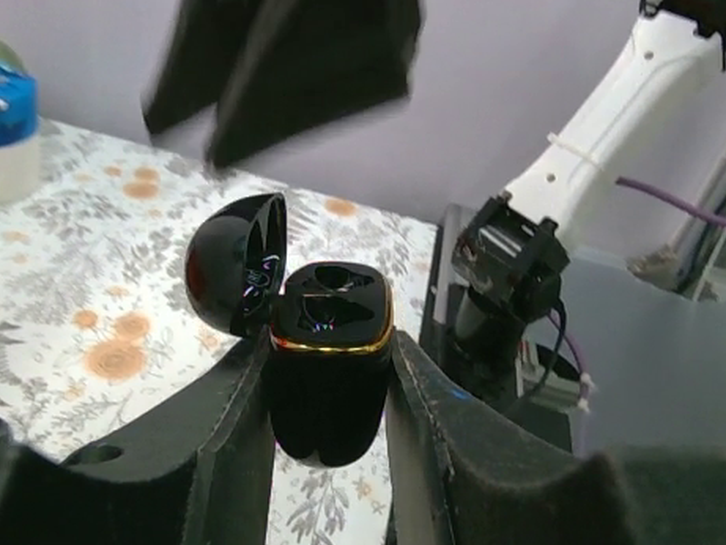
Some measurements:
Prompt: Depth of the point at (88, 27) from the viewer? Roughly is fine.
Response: 78 cm

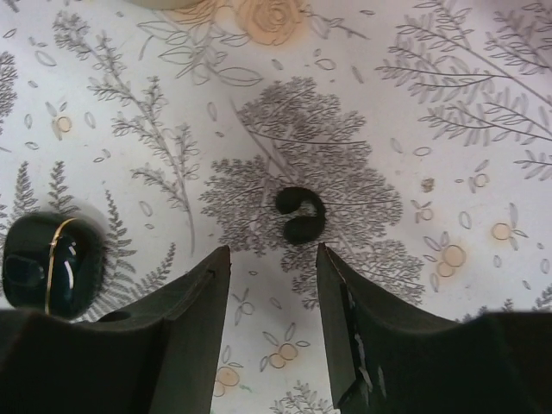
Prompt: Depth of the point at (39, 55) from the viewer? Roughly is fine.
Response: 16 cm

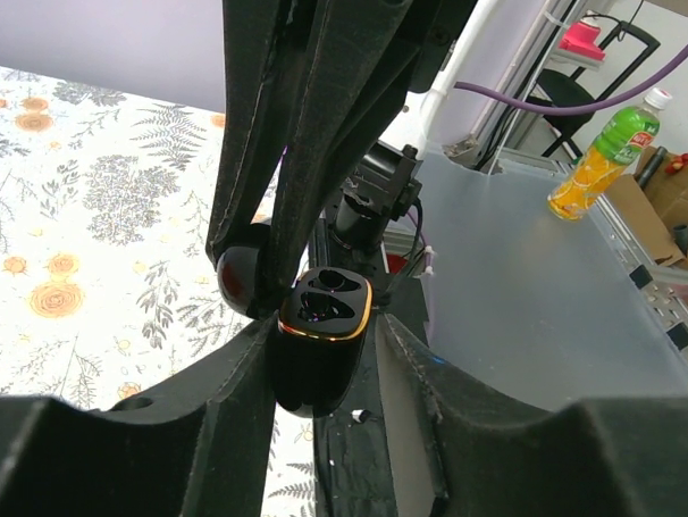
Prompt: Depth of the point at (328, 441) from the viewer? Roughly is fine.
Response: 38 cm

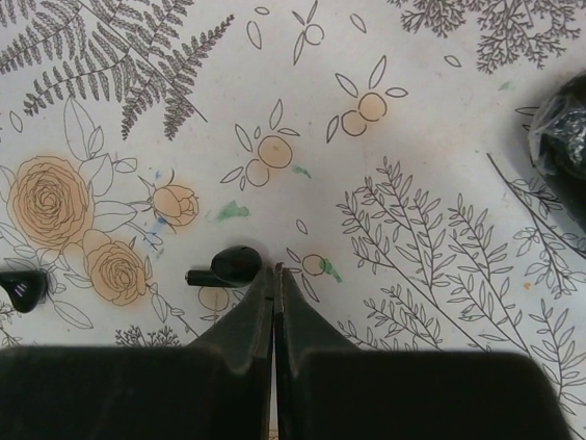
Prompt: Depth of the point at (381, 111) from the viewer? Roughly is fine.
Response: 14 cm

